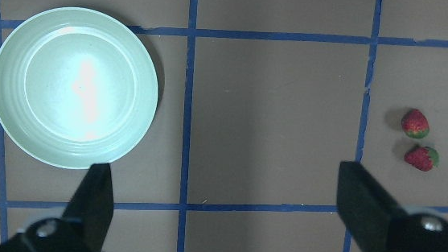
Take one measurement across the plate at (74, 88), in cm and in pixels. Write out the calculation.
Actual size ~ 19.7 cm
Opposite edges: (74, 7), (74, 168)
Size in the image = 168 - 7 = 161 px
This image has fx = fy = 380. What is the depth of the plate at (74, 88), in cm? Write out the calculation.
Depth = focal length * actual size / size in the image = 380 * 19.7 / 161 = 46.5 cm
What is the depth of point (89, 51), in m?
0.46
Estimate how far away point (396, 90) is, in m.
0.50
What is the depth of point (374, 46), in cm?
48.8
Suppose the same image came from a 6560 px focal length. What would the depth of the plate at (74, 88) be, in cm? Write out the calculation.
Depth = focal length * actual size / size in the image = 6560 * 19.7 / 161 = 802.7 cm
